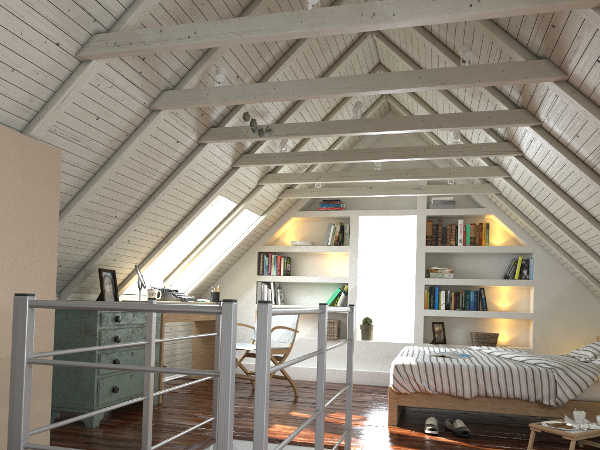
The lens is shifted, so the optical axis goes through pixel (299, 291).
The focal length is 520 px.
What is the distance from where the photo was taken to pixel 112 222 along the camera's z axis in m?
3.48

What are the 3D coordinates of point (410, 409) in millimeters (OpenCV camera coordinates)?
(887, 942, 4138)

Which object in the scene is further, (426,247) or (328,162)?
(426,247)

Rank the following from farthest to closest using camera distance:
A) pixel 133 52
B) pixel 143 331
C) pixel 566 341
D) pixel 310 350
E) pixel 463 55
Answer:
pixel 310 350 → pixel 566 341 → pixel 143 331 → pixel 463 55 → pixel 133 52

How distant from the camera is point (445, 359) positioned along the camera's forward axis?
12.0ft

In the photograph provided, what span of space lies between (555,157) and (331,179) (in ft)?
5.99

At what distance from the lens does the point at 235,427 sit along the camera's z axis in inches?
132

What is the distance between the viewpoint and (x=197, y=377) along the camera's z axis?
538cm

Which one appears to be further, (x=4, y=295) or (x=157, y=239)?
(x=157, y=239)

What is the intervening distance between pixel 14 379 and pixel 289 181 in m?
3.26

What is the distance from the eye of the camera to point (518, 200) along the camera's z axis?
4414mm

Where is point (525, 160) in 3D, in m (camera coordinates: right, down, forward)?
(1.54, -0.89, 3.51)

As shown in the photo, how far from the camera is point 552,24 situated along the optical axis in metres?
2.11

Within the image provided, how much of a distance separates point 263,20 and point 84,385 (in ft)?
7.88

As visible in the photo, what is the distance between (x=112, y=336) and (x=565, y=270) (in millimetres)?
4143

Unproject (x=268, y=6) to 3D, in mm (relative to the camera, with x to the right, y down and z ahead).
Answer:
(-175, -1594, 2879)

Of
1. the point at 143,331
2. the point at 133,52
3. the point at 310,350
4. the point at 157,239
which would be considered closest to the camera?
the point at 133,52

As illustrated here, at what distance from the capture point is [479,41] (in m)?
2.71

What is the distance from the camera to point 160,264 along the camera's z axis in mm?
4813

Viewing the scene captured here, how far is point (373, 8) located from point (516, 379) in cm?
241

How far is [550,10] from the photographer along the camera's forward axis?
181cm

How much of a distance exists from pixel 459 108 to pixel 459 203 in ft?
6.28
